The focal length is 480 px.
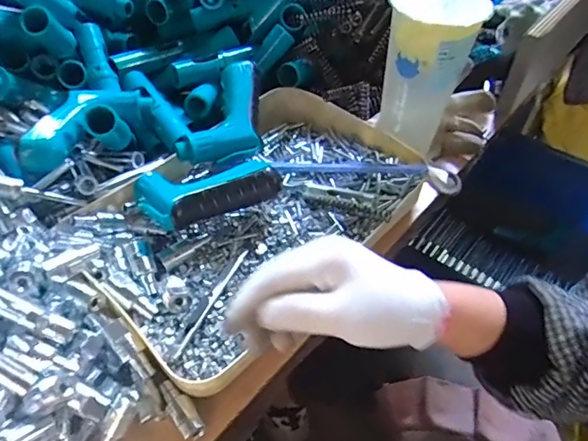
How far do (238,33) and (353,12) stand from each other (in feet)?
0.469

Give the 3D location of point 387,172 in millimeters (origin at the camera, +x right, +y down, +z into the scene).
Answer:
(96, -49, 493)

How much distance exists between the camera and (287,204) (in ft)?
1.563

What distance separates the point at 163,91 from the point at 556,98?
925 millimetres

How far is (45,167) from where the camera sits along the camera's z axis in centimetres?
43.9

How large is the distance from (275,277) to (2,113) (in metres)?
0.385

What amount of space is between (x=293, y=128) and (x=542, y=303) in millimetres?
355

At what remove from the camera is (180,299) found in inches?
15.34

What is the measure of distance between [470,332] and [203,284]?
0.225m

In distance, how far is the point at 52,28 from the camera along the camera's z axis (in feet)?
1.565

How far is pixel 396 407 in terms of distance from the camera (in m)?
0.551

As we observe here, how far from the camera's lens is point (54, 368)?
0.346 metres

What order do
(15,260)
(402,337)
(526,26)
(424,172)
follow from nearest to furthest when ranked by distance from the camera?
1. (402,337)
2. (15,260)
3. (424,172)
4. (526,26)

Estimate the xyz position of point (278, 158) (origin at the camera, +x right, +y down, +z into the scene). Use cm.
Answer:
(-1.8, -7.2, 55.3)

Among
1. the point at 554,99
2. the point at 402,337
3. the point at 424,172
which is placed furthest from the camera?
the point at 554,99

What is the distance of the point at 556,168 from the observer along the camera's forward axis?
778 millimetres

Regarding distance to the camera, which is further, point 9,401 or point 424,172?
point 424,172

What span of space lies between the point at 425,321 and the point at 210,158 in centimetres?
27.6

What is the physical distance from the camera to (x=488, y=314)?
0.318m

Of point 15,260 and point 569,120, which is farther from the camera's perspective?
point 569,120

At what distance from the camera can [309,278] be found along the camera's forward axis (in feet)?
0.961

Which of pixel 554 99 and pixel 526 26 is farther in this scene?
pixel 554 99

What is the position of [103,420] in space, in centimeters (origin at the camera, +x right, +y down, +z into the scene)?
(-14.2, 14.9, 34.7)
